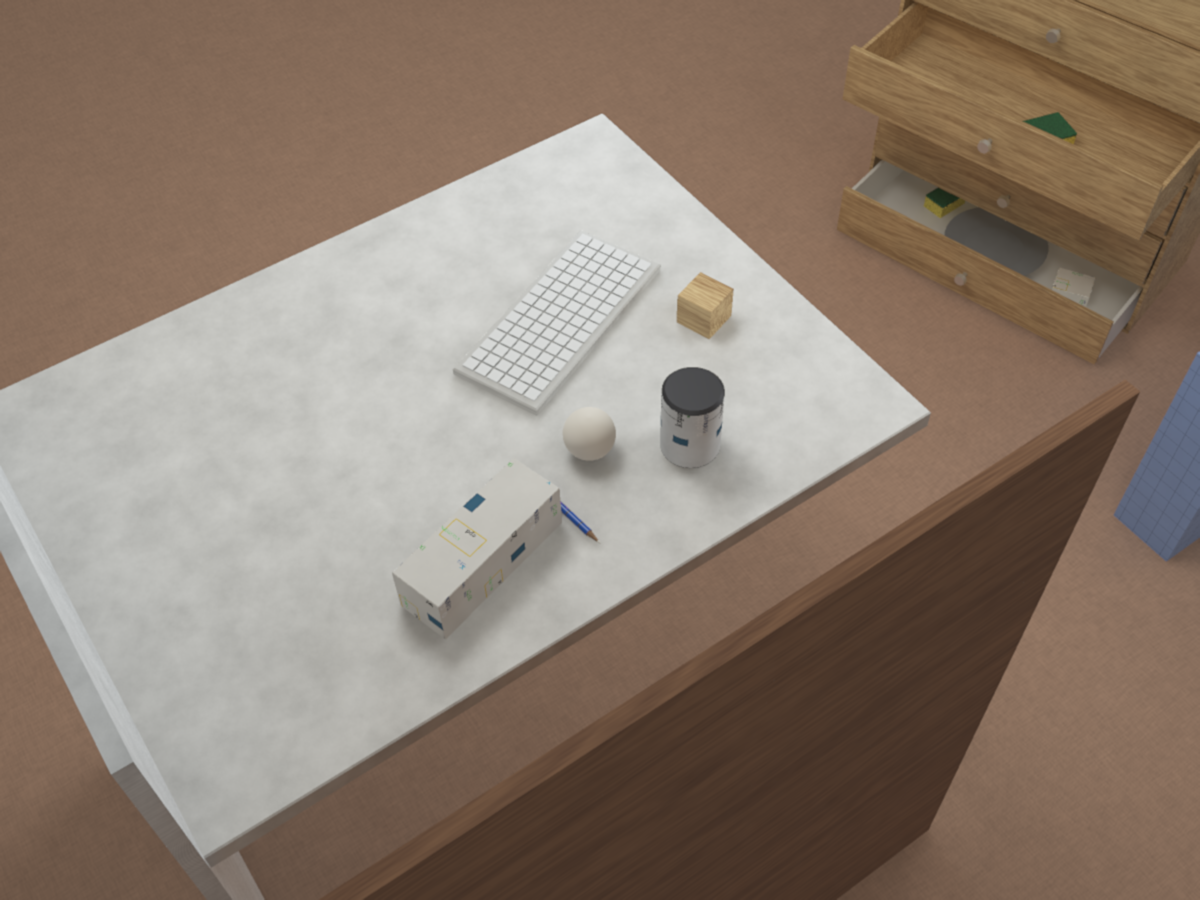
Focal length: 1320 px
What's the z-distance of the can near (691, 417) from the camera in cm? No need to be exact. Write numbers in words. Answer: one hundred fifty-two centimetres
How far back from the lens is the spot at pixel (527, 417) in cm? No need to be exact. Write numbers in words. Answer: one hundred sixty-five centimetres
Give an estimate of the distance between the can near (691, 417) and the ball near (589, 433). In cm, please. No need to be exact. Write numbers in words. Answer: thirteen centimetres
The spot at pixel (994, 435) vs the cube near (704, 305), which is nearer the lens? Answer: the cube near (704, 305)
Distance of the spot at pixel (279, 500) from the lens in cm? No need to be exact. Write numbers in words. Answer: one hundred fifty-eight centimetres
